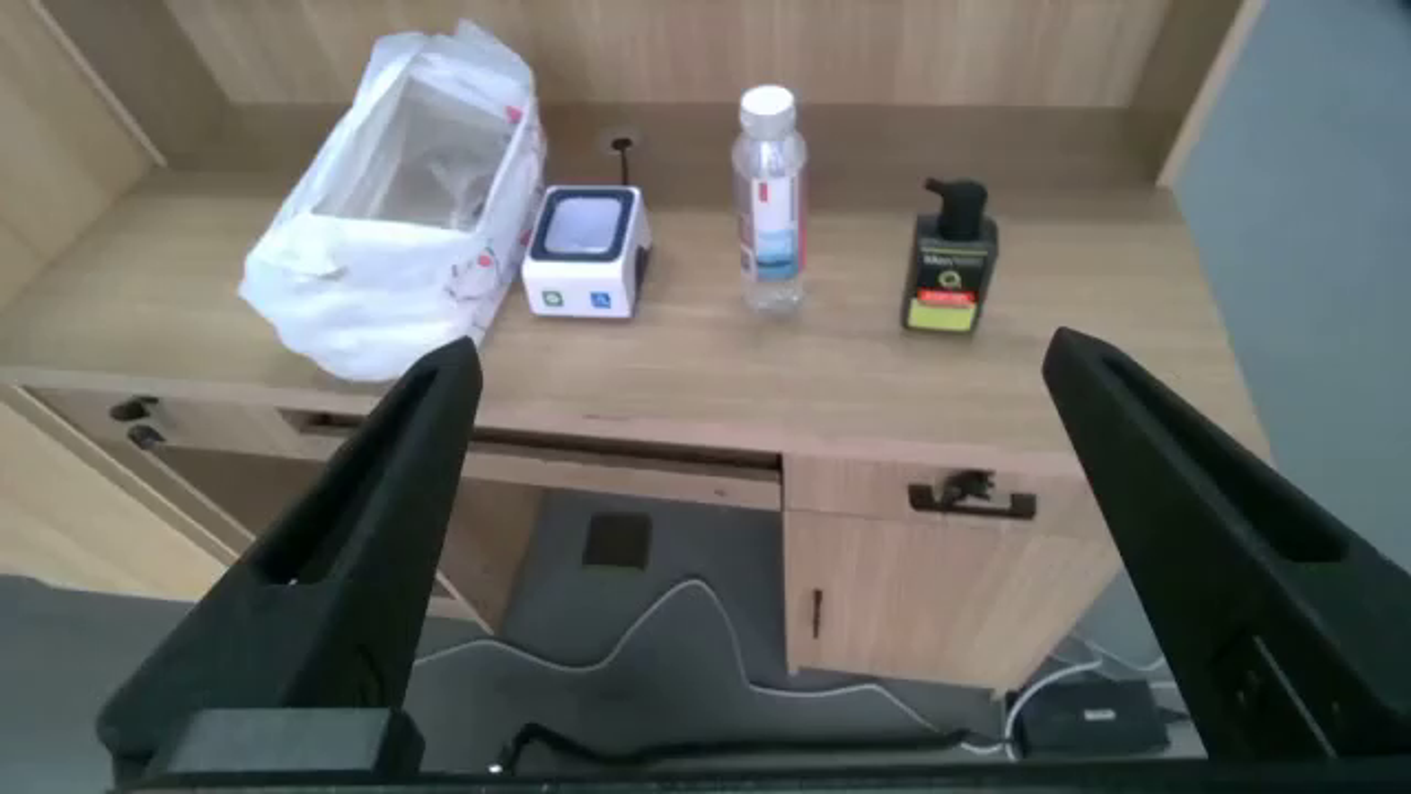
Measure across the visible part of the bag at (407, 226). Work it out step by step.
Physical size ≈ 36.0 cm
Endpoints: (323, 366), (513, 53)
Size in pixels = sqrt((513 - 323)^2 + (366 - 53)^2) = 366 px
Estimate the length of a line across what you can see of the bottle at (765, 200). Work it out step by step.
Physical size ≈ 5.1 cm
Endpoints: (737, 200), (803, 200)
Size in pixels = 803 - 737 = 66 px
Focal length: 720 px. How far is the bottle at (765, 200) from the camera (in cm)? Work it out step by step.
Distance from the camera = focal length * physical size / size in pixels = 720 * 5.1 / 66 = 55.6 cm
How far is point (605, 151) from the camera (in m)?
0.83
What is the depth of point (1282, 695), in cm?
7.1
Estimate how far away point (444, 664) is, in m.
1.18
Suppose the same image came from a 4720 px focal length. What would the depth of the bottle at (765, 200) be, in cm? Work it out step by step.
Distance from the camera = focal length * physical size / size in pixels = 4720 * 5.1 / 66 = 364.7 cm
